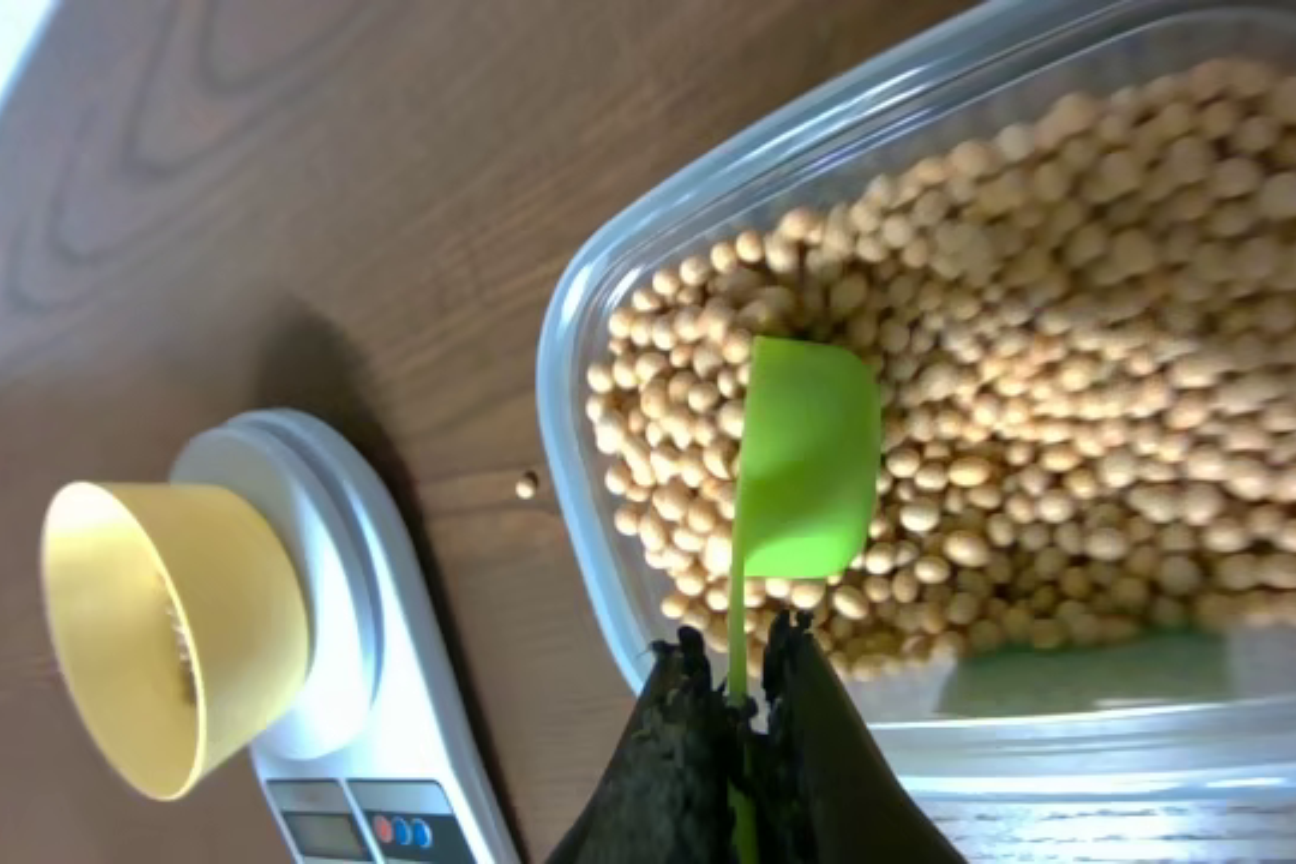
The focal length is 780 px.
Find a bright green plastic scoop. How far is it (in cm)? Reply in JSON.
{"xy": [810, 454], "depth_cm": 12.4}
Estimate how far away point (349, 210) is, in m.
0.308
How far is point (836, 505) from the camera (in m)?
0.125
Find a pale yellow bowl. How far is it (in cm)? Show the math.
Pixel: (195, 651)
Opposite edges: (129, 486), (227, 756)
Span in the image = √((227 - 129)² + (756 - 486)²) = 287 px
True span ≈ 10.0 cm
Distance = focal length × true span / span in the image = 780 × 10.0 / 287 = 27.2 cm
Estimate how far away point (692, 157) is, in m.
0.223
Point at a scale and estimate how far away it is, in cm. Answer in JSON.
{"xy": [368, 764], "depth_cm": 31.9}
